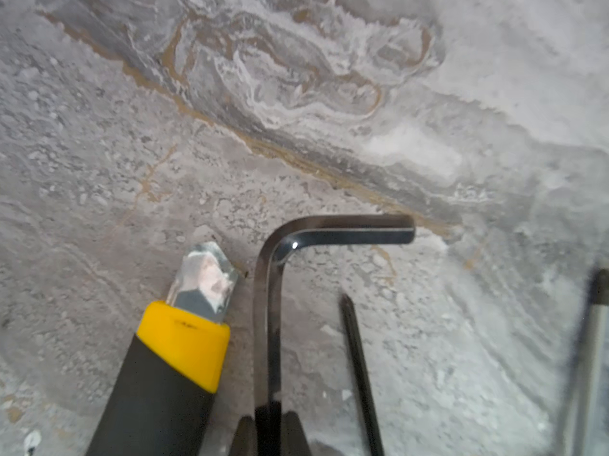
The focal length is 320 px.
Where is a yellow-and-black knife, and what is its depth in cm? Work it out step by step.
Position in the image: (160, 401)
Endpoints: (117, 378), (208, 417)
Size in the image = √((208 − 117)² + (417 − 378)²) = 99 px
Real size ≈ 3.0 cm
Distance from the camera = focal length × real size ÷ size in the image = 320 × 3.0 ÷ 99 = 9.7 cm
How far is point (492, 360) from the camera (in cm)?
11.6
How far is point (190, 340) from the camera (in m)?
0.10
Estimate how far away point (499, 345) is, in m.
0.12
